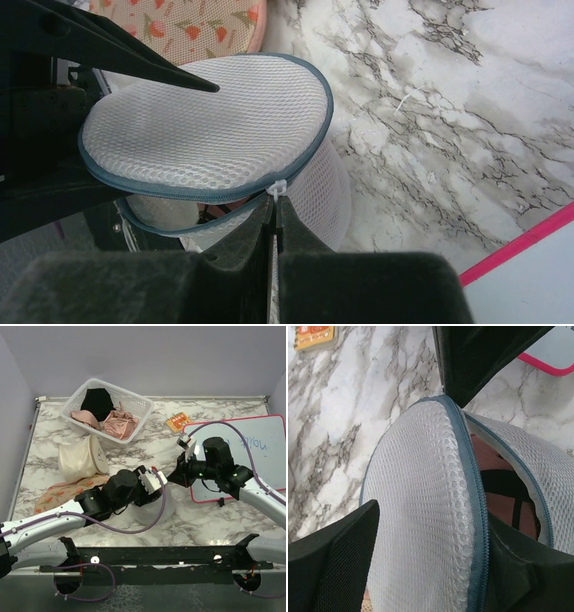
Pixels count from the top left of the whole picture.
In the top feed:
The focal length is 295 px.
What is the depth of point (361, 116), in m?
0.307
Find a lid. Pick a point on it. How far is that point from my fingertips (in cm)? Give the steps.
Where the fingertips would meet: pixel (275, 200), depth ≈ 14.9 cm
Lid: pixel (203, 129), depth ≈ 16.5 cm
Forward = object depth − fingertip depth = 16.5 − 14.9 = 1.6 cm
Right of the fingertips ≈ -4.1 cm
Down from the fingertips ≈ -3.8 cm
Straight-line distance = √(forward² + right² + down²) = √(1.6² + (-4.1)² + (-3.8)²) = 5.8 cm
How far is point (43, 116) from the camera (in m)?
0.147
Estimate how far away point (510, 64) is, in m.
0.265
